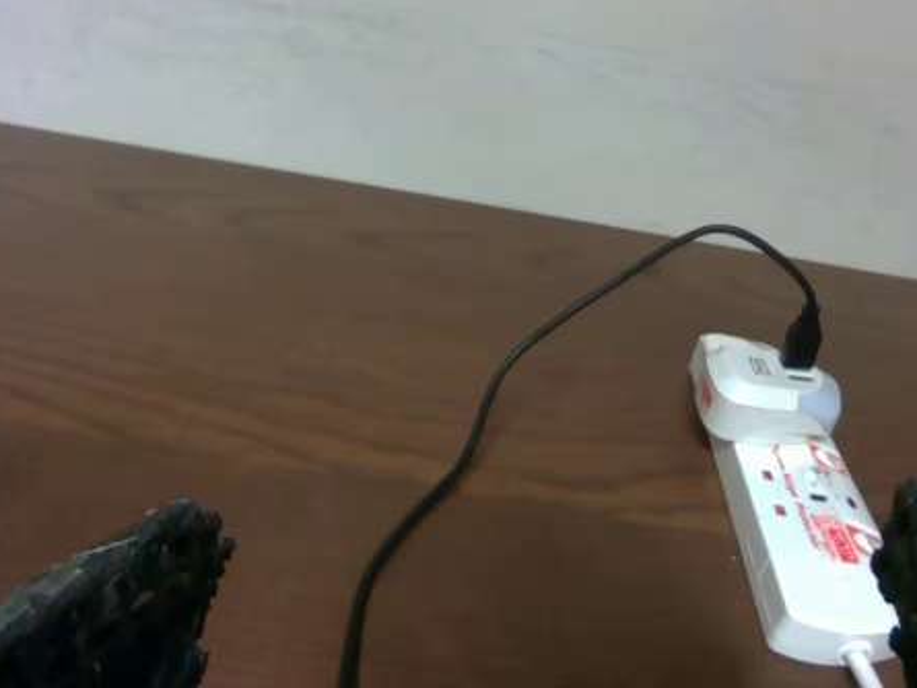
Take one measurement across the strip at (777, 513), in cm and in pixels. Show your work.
Real size ≈ 6.4 cm
Opposite edges: (733, 526), (858, 490)
Size in pixels = sqrt((858 - 733)^2 + (526 - 490)^2) = 130 px
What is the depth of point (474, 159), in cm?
59.9
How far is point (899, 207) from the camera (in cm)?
60.3
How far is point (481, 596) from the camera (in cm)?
27.1
